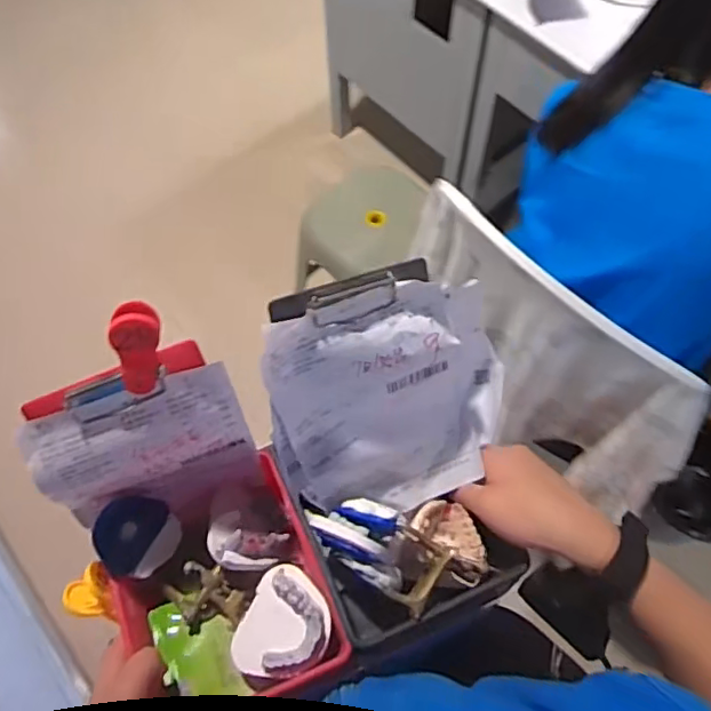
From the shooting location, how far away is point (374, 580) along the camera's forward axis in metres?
0.48

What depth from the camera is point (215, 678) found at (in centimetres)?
50.6

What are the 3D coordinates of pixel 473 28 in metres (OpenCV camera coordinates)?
(0.272, -0.753, 1.502)

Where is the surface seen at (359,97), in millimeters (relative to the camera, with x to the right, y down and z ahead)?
(14, -879, 2228)

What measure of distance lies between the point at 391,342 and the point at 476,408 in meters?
0.12

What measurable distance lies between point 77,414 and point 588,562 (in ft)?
1.23

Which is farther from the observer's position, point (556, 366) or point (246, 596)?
point (556, 366)

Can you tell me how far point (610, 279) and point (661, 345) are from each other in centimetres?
13.3

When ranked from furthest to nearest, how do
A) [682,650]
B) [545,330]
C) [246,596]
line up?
[545,330] > [246,596] > [682,650]

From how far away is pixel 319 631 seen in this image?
48.7cm

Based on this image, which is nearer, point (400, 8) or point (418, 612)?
point (418, 612)

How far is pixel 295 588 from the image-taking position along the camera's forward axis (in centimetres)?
50.2

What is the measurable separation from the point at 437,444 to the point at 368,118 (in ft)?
6.38

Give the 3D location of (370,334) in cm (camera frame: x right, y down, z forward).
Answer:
(1.1, -1.5, 47.4)

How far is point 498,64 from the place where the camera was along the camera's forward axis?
156.1 cm

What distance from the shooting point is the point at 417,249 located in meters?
1.06

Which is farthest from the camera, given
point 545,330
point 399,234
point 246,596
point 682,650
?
point 399,234

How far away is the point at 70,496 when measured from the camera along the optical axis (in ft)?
1.58

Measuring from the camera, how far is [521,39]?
1.41m

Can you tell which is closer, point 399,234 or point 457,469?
point 457,469

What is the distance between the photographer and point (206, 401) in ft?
1.54

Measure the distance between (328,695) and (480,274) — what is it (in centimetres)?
66.5

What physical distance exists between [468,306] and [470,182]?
142.5 centimetres
